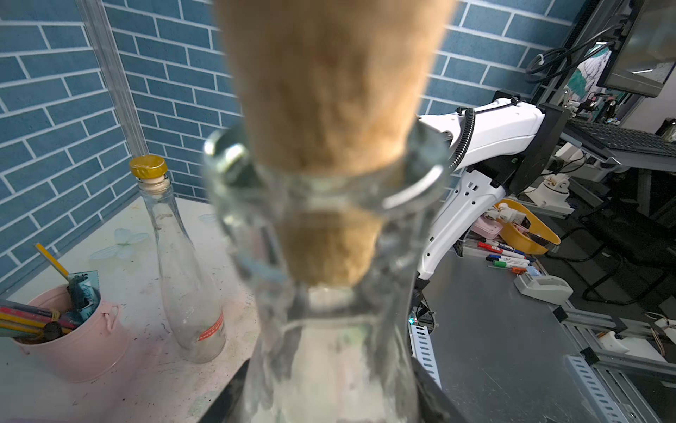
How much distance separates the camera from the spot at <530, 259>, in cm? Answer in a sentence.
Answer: That's 78.0cm.
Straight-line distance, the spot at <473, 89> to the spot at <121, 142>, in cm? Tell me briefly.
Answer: roughly 92.6cm
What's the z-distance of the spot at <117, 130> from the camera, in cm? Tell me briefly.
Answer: Somewhere near 64.2cm.
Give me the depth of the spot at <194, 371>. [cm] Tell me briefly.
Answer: 40.6cm.
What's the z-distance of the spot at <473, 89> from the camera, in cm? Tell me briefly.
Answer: Close to 54.4cm.
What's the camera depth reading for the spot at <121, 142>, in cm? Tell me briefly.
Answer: Depth: 66.3cm.
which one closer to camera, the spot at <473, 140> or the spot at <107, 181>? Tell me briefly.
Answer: The spot at <473, 140>, I think.
